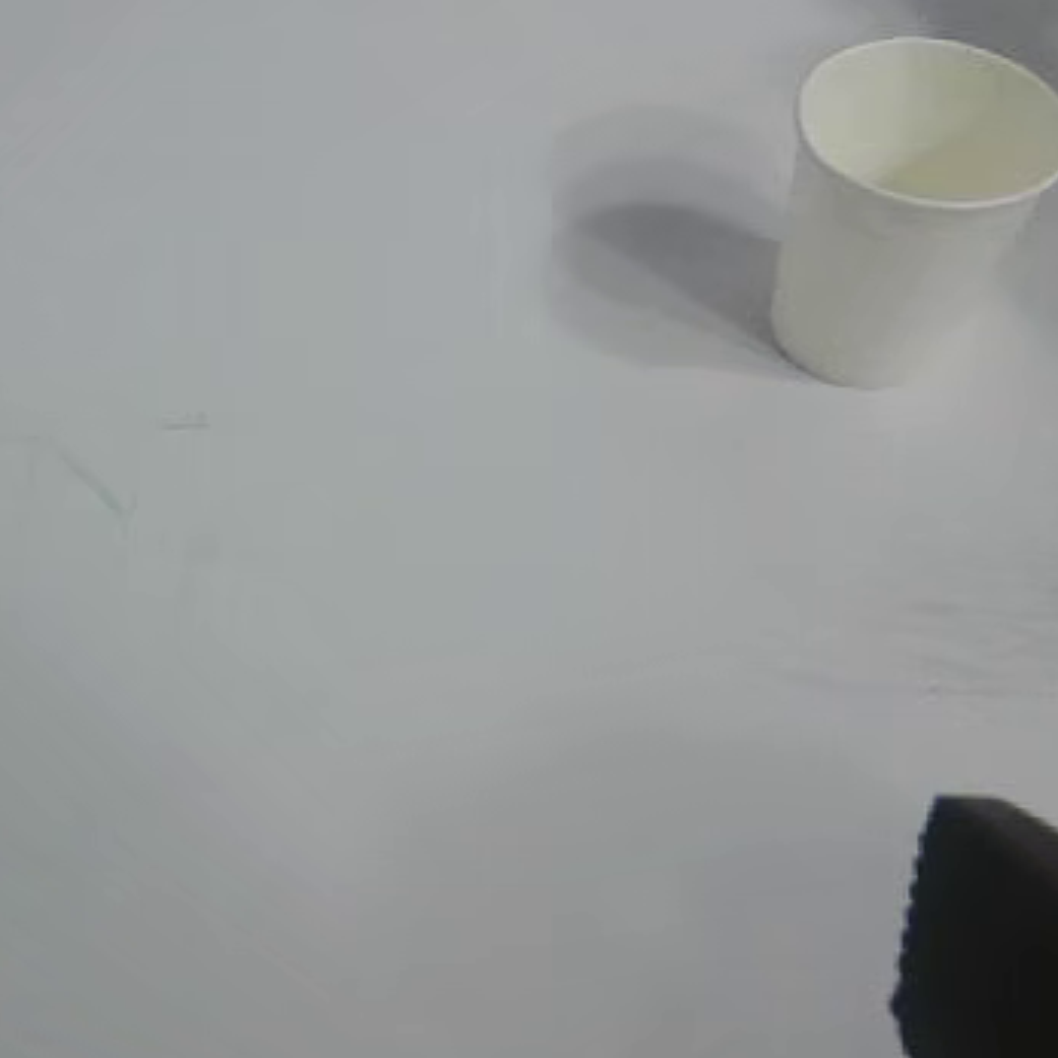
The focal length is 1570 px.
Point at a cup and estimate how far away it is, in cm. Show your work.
Location: (919, 202)
Edge pixels: (796, 133), (991, 274)
Size in pixels = √((991 − 796)² + (274 − 133)²) = 241 px
Physical size ≈ 6.9 cm
Depth = focal length × physical size ÷ size in pixels = 1570 × 6.9 ÷ 241 = 45.0 cm
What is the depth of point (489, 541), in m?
0.454
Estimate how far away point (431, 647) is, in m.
0.432
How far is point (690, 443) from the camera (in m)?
0.478
